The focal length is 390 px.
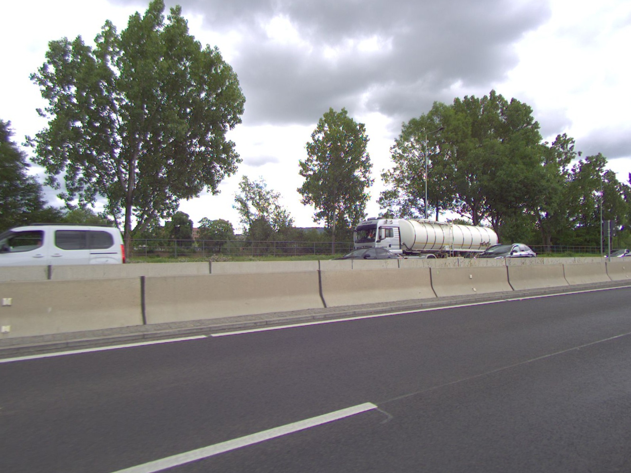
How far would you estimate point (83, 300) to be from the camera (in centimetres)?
574

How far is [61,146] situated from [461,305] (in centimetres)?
2854

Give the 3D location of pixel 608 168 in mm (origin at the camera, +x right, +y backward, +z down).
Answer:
(46764, -64695, -10467)

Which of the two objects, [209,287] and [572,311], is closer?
[209,287]

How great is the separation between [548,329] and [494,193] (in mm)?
35381

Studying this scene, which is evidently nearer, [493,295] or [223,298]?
[223,298]

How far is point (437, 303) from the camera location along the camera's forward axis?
9.27 metres

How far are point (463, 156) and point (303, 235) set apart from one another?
60.1 feet

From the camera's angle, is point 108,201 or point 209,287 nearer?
point 209,287

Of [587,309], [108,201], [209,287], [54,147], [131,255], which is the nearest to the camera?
[209,287]

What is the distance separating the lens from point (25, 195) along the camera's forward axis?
27325 millimetres

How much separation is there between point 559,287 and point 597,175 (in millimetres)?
58267

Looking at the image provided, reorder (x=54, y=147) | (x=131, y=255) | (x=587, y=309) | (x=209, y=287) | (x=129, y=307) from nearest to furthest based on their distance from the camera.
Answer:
1. (x=129, y=307)
2. (x=209, y=287)
3. (x=587, y=309)
4. (x=131, y=255)
5. (x=54, y=147)

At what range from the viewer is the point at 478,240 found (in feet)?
102

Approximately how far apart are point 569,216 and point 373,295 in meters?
76.4

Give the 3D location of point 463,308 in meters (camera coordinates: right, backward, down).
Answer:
(3.22, -8.69, 1.50)

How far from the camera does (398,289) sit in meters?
9.53

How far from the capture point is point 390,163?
4886 centimetres

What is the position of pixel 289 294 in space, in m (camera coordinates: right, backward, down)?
(-0.52, -7.81, 1.11)

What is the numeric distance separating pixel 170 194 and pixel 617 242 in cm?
8971

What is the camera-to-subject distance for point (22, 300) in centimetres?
532

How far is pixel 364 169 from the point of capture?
38637mm

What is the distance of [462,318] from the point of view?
7545 mm
